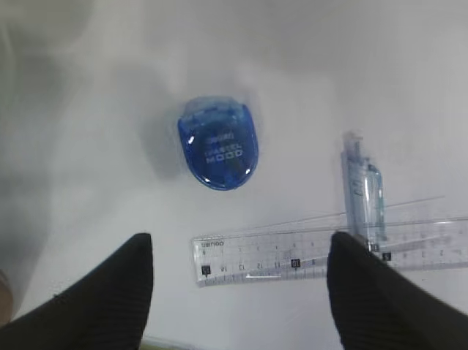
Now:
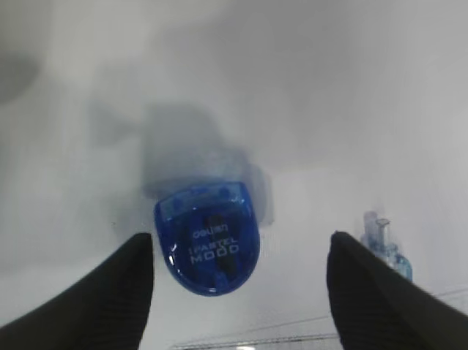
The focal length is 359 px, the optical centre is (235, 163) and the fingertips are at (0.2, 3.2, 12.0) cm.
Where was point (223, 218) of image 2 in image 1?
[229, 129]
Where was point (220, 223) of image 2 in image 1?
[228, 132]
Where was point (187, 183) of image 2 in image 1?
[201, 103]
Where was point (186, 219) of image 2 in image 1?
[202, 130]
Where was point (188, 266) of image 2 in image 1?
[204, 166]
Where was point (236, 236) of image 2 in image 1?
[241, 143]
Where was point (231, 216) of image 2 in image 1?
[236, 128]
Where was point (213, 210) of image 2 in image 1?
[222, 123]
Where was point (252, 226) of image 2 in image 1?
[252, 136]
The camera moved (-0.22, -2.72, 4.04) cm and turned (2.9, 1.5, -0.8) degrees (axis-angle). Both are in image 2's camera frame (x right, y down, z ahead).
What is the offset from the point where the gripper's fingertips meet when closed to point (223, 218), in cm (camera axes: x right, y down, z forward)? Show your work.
In image 1: (229, 129)
Lens distortion: small
Without the rotation = (229, 129) rotated by (-2.9, -1.5, 0.8) degrees = (220, 147)
Parallax in y = 147 - 218 = -71 px
Pixels from centre = 147 - 163 = -16 px
Depth = (focal length * move down - pixels from centre * move ahead) / parallax = (359 * (-2.72) - (-16) * 4.04) / (-71) = (-976.48 - (-64.64)) / (-71) = -911.84 / (-71) = 12.8 cm
Right of the camera = (x - centre x) * depth / focal length = (223 - 235) * 12.8 / 359 = -0.4 cm
Down from the camera = (y - centre y) * depth / focal length = (218 - 163) * 12.8 / 359 = 2.0 cm
Offset = (right, down, depth) - fingertips = (-0.4, 2.0, 12.8) - (0.2, 3.2, 12.0) = (-0.6, -1.2, 0.8) cm
Between the fingers? maybe
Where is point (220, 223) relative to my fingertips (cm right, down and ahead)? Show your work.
In image 1: (228, 132)
Lens distortion: small
Without the rotation = (228, 132) rotated by (-2.9, -1.5, 0.8) degrees = (219, 150)
Parallax in y = 150 - 223 = -73 px
Pixels from centre = 150 - 163 = -13 px
Depth = (focal length * move down - pixels from centre * move ahead) / parallax = (359 * (-2.72) - (-13) * 4.04) / (-73) = (-976.48 - (-52.52)) / (-73) = -923.96 / (-73) = 12.7 cm
Right of the camera = (x - centre x) * depth / focal length = (220 - 235) * 12.7 / 359 = -0.5 cm
Down from the camera = (y - centre y) * depth / focal length = (223 - 163) * 12.7 / 359 = 2.1 cm
Offset = (right, down, depth) - fingertips = (-0.5, 2.1, 12.7) - (0.2, 3.2, 12.0) = (-0.7, -1.1, 0.7) cm
Between the fingers? maybe
